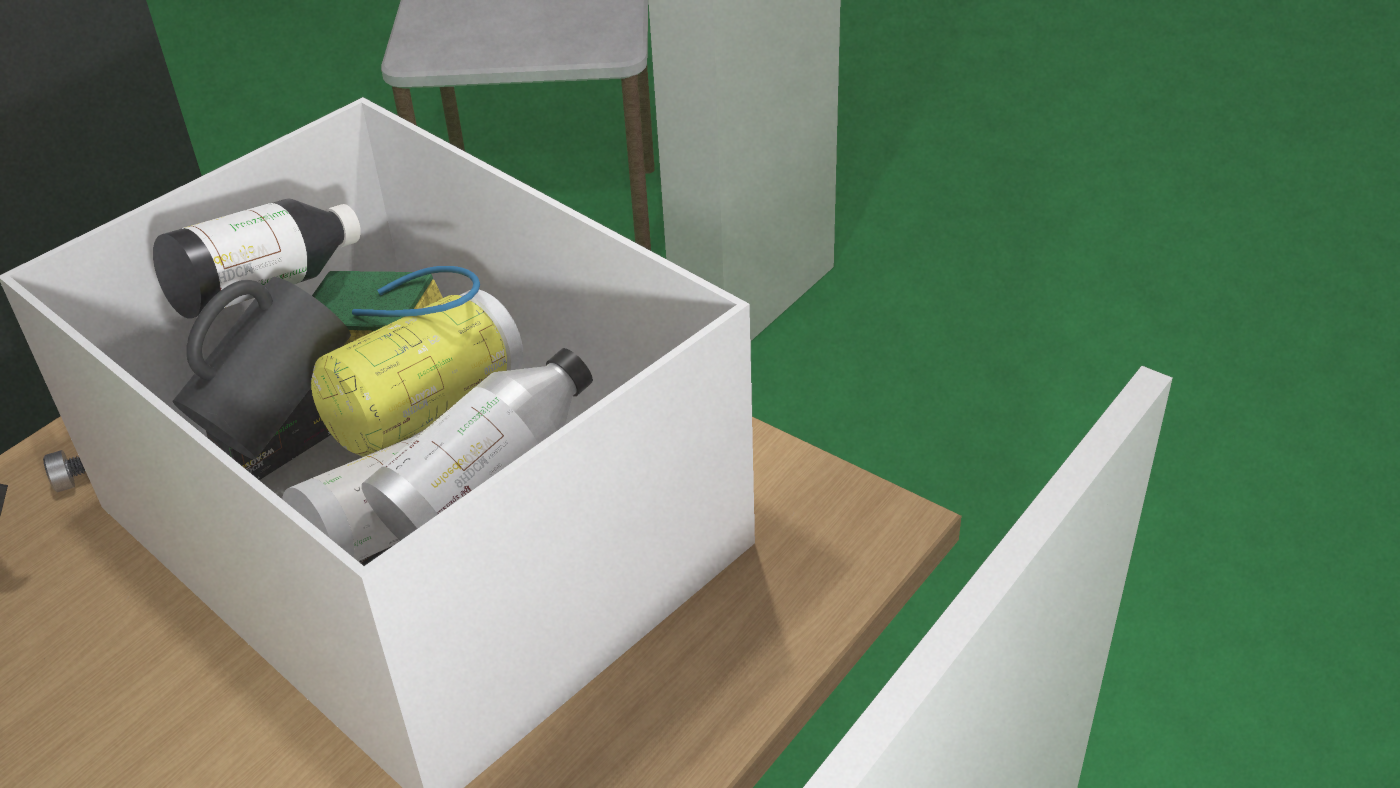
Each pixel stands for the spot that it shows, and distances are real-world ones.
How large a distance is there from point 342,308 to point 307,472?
0.482 ft

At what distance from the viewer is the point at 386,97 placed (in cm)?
322.7

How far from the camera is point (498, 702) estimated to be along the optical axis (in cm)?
89.3

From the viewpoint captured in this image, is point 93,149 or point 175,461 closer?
point 175,461

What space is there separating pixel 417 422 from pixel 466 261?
0.654ft

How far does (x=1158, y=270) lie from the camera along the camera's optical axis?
8.664ft

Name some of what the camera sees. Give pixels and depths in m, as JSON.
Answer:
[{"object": "mug", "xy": [257, 362], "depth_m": 0.967}]

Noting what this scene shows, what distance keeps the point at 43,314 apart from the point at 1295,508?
1.839 meters

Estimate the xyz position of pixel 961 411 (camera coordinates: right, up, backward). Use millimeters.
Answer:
(430, -29, -2379)

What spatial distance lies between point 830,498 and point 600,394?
189mm

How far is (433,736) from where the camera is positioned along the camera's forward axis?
0.857m

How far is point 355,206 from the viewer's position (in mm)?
1153

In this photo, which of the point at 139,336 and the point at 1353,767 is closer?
the point at 139,336

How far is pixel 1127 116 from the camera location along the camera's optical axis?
9.977ft

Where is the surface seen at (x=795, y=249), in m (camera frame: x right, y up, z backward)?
(0.167, 0.253, -2.534)

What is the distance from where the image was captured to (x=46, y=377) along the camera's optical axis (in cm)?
101.2

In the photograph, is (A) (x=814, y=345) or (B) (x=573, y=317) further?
(A) (x=814, y=345)

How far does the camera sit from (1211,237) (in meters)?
2.710
